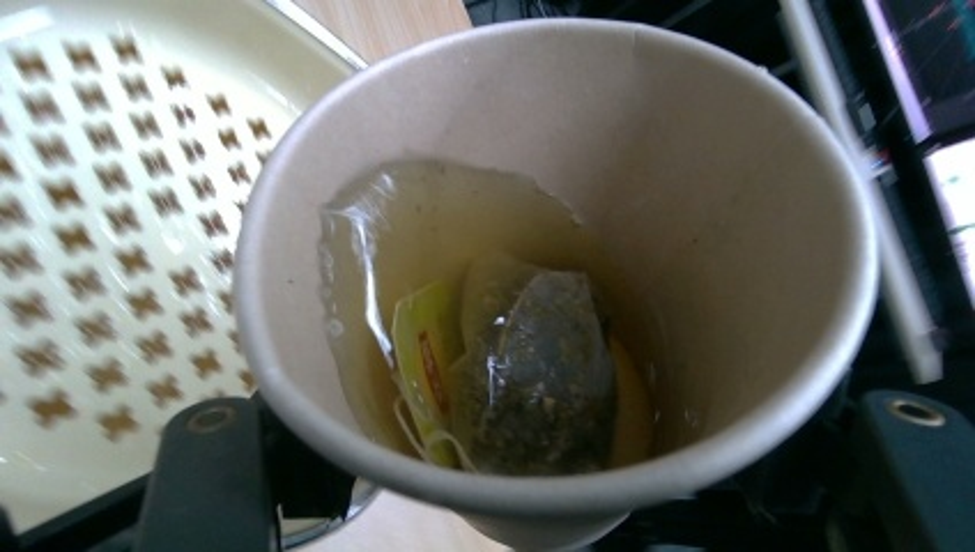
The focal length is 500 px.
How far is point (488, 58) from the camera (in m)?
0.092
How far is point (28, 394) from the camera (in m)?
0.106
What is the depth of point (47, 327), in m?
0.111
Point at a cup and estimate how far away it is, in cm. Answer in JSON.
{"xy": [693, 162], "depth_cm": 9.2}
